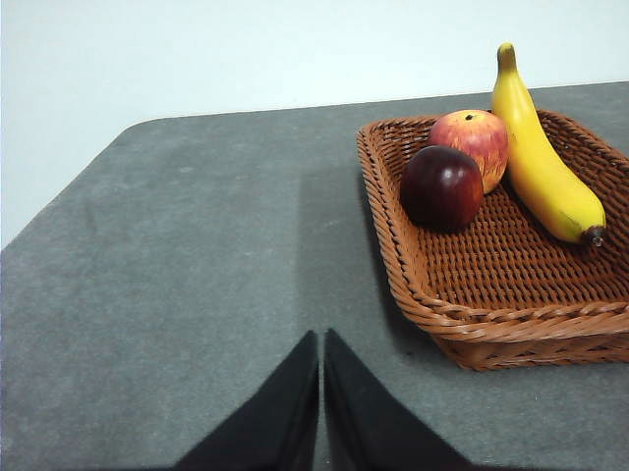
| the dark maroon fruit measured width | 6.2 cm |
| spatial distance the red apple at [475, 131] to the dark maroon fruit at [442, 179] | 6.9 cm |
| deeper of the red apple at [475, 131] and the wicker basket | the red apple |
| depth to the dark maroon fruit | 32.7 cm |
